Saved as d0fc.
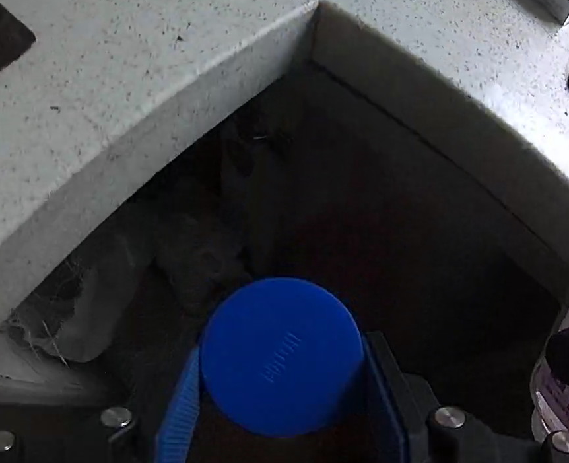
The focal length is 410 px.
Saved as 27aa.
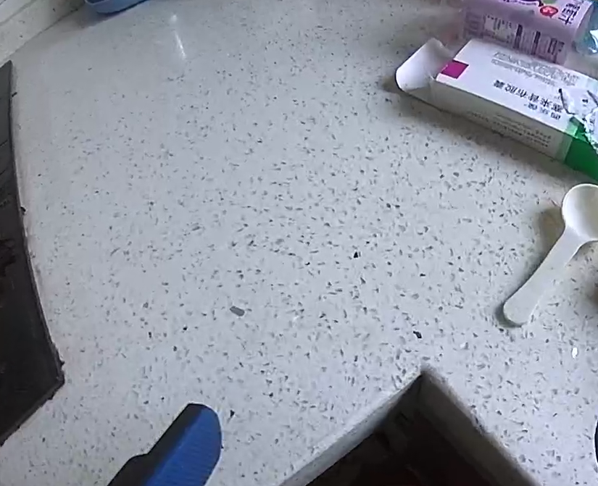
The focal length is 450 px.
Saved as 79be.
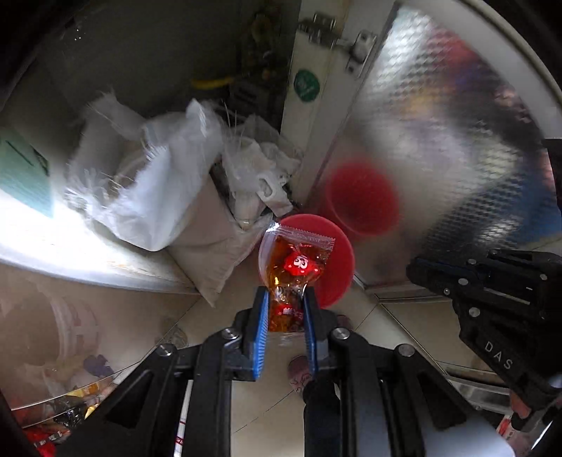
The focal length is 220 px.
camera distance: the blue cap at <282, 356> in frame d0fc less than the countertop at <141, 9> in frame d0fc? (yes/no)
yes
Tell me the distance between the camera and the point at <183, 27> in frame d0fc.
188 mm from the camera.
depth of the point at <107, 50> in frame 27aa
It's 346 mm away.
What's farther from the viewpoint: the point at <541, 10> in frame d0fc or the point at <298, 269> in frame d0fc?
the point at <298, 269> in frame d0fc
